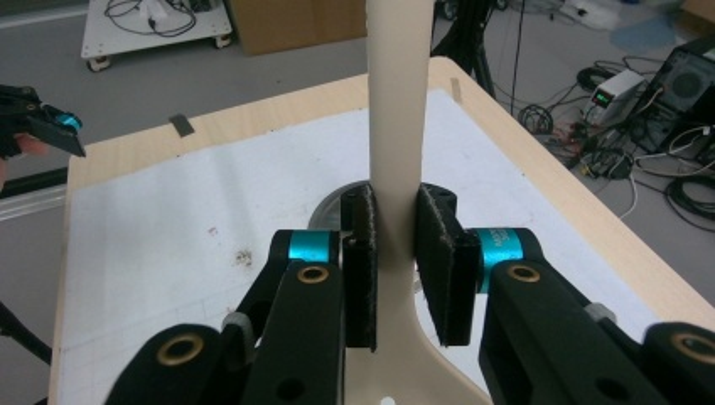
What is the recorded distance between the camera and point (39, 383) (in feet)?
2.914

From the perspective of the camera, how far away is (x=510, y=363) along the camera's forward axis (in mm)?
65

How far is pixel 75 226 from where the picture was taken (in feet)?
1.302

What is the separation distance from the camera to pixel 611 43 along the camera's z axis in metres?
1.952

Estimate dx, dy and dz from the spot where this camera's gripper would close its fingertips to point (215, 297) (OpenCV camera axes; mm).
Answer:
(-143, 84, 233)

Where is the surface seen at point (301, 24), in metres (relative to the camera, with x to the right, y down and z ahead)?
(-0.276, -0.871, 1.793)

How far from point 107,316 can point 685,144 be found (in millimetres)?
1795

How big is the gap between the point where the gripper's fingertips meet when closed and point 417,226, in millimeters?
10

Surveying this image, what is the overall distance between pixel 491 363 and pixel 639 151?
1.741m

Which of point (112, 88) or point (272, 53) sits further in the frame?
point (272, 53)

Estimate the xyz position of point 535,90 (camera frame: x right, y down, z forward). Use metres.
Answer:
(0.824, -0.516, 1.687)

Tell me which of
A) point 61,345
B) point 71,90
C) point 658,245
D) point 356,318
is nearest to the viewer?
point 356,318

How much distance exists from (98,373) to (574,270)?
44.3cm

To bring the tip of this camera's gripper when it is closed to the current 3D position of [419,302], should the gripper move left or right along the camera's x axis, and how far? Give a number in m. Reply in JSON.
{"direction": "right", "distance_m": 0.049}

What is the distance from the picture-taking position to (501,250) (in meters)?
0.077

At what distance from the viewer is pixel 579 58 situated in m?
1.856

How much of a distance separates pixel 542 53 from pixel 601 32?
452 mm

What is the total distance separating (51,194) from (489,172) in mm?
1408

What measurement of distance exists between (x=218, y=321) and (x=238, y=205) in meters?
0.134

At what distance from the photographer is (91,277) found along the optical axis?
1.178 feet

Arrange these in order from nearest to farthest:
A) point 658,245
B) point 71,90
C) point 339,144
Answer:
point 339,144 < point 658,245 < point 71,90

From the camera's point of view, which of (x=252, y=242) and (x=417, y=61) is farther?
(x=252, y=242)

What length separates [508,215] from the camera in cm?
40.7

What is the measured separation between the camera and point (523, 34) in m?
2.005

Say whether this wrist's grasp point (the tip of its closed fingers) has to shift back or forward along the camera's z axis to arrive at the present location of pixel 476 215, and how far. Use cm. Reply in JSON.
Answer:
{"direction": "forward", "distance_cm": 29.4}

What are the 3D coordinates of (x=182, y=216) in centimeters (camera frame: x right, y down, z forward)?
(-19.3, 1.7, 40.5)

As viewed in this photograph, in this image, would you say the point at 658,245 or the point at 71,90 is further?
the point at 71,90
